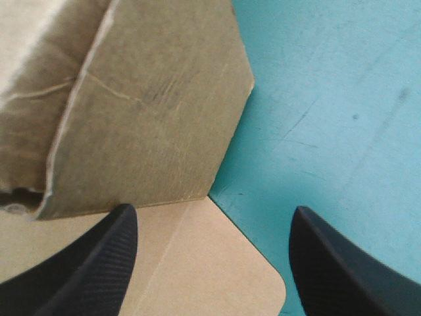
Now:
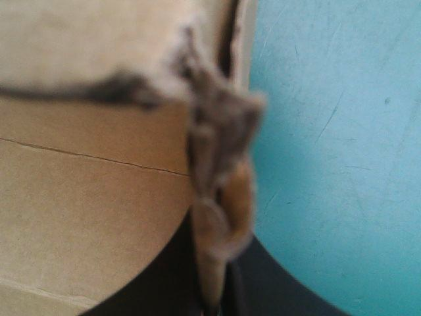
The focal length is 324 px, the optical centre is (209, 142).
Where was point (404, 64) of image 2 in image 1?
[379, 85]
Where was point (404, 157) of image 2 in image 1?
[361, 174]
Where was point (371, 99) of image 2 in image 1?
[341, 112]
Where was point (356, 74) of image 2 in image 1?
[331, 85]
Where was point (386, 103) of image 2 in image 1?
[354, 119]
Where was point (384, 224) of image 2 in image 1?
hidden
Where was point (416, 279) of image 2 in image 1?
hidden
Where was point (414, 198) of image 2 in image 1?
[362, 218]
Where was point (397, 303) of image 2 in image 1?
out of view
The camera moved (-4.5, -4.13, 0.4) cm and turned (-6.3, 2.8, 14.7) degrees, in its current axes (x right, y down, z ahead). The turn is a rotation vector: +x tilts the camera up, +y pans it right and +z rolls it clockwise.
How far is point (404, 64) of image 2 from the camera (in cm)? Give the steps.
In image 1: (379, 85)
Lens distortion: small
With the camera's turn undone = (379, 85) rotated by (6.3, -2.8, -14.7) degrees = (340, 9)
Disparity in x = 340 − 404 = -64 px
Pixels from centre = 340 − 209 = 131 px
Depth = (focal length × move right − pixels from centre × move ahead) ÷ disparity = (324 × (-4.5) − 131 × 0.4) ÷ (-64) = (-1458 − 52.4) ÷ (-64) = -1510.4 ÷ (-64) = 23.6 cm
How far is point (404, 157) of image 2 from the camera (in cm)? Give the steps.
In image 1: (361, 174)
Lens distortion: small
With the camera's turn undone = (361, 174) rotated by (6.3, -2.8, -14.7) degrees = (341, 102)
Disparity in x = 341 − 404 = -63 px
Pixels from centre = 341 − 209 = 132 px
Depth = (focal length × move right − pixels from centre × move ahead) ÷ disparity = (324 × (-4.5) − 132 × 0.4) ÷ (-63) = (-1458 − 52.8) ÷ (-63) = -1510.8 ÷ (-63) = 24.0 cm
